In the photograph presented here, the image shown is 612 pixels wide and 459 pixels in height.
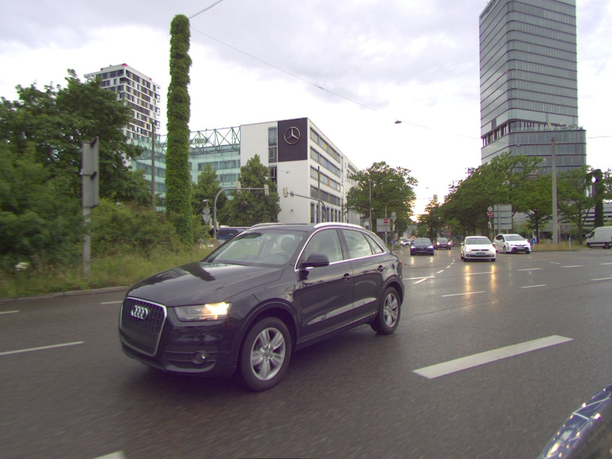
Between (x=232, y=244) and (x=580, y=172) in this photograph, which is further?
(x=580, y=172)

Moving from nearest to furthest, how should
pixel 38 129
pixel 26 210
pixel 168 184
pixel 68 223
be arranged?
pixel 26 210 → pixel 68 223 → pixel 168 184 → pixel 38 129

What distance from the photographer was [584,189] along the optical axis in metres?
65.4

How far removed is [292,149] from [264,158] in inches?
222

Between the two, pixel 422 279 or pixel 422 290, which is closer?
pixel 422 290

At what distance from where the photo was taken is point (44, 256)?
949cm

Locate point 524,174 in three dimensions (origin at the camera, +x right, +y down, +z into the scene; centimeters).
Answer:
(3006, -739, 5466)

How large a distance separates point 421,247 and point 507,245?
7.14m

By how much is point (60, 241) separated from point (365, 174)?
61753 millimetres

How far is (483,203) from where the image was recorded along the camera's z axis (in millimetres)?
63231

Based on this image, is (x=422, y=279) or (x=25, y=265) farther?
(x=422, y=279)

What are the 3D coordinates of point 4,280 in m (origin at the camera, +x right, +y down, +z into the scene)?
(-7.29, 1.19, 8.72)

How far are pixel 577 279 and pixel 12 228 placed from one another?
622 inches

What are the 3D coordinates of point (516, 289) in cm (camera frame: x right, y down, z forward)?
(527, 145, 996)

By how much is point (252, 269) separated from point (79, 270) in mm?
10263

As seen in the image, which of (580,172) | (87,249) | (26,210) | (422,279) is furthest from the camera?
(580,172)

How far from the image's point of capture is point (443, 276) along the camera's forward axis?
13.0 metres

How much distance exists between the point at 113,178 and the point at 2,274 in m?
21.9

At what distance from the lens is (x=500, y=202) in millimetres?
49010

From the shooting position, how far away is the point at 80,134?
25962 mm

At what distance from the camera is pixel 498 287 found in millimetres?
10378

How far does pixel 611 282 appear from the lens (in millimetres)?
11094

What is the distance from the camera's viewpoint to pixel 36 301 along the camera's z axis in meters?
8.42
